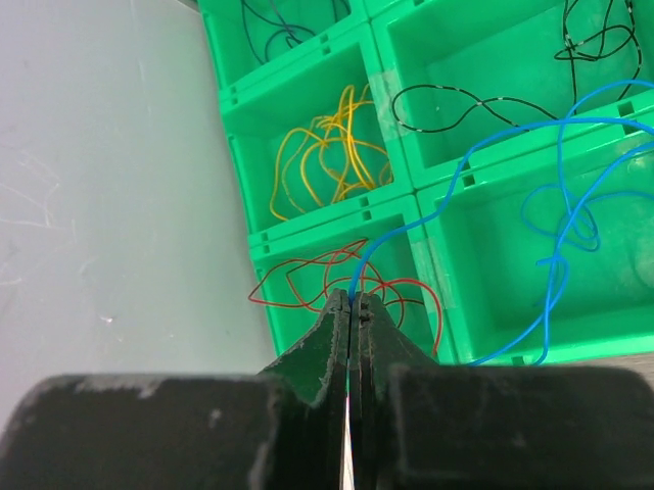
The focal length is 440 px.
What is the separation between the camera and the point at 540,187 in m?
0.292

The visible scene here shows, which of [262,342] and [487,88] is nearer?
[487,88]

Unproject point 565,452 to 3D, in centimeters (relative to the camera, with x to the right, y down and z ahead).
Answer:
(1.7, 1.4, 2.9)

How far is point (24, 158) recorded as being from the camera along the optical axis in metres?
0.287

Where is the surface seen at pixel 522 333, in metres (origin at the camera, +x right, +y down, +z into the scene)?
(0.128, 0.058, 0.277)

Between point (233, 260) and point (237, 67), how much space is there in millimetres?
181

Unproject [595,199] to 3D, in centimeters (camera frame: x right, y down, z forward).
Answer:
(18.4, -3.1, 28.7)

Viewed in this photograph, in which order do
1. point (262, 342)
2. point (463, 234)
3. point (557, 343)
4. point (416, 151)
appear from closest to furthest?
point (557, 343), point (416, 151), point (463, 234), point (262, 342)

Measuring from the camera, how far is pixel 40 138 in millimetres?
298

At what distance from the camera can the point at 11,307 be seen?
0.265 meters

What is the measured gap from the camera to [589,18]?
288mm

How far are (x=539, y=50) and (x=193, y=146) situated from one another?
11.66 inches

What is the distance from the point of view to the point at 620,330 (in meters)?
0.234

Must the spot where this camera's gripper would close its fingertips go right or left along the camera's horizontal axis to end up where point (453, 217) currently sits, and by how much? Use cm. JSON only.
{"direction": "right", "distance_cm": 7.7}

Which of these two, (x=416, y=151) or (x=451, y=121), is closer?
(x=416, y=151)

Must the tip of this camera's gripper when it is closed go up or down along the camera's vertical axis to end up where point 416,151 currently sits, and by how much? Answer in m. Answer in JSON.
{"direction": "up", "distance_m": 0.078}

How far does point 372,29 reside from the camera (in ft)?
0.962

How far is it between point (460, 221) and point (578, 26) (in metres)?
0.159

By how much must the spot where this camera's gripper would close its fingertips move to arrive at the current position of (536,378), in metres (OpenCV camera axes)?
(0.006, -0.008, -0.116)

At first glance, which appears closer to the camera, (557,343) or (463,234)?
(557,343)

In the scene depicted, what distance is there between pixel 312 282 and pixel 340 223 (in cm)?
10.6

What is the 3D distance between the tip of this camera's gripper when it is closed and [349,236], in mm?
172

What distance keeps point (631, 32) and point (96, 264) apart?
388 mm

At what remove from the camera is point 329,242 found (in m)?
0.328

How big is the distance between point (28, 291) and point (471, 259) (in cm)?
28.4

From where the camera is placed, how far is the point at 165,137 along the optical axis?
383 millimetres

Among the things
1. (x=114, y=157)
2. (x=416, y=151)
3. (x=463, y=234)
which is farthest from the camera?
(x=114, y=157)
